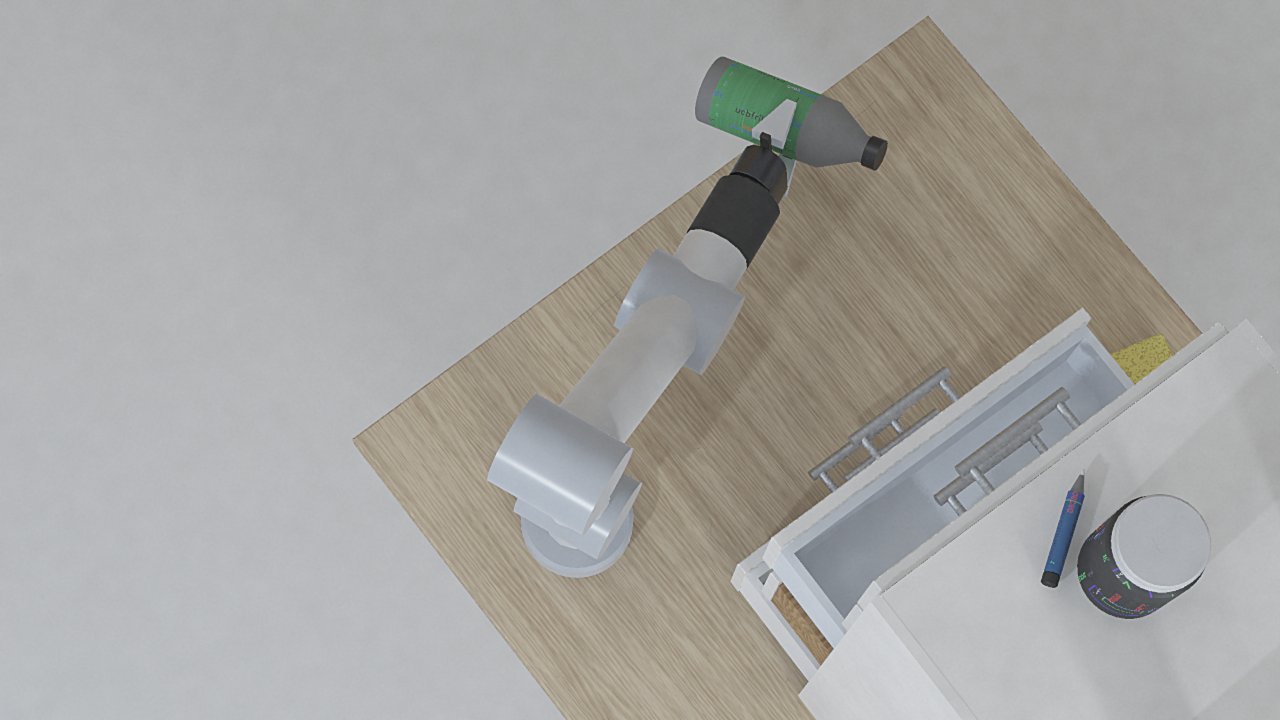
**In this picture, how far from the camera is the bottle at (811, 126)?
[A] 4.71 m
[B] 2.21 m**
B

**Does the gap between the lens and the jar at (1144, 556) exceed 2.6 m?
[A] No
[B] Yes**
A

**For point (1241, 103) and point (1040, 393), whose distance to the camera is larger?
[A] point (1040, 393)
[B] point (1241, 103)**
B

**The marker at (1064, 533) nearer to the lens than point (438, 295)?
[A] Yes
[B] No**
A

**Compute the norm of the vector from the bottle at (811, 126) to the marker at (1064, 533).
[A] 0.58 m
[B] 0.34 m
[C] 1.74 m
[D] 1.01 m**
A

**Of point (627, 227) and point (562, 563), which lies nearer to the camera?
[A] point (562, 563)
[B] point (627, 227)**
A

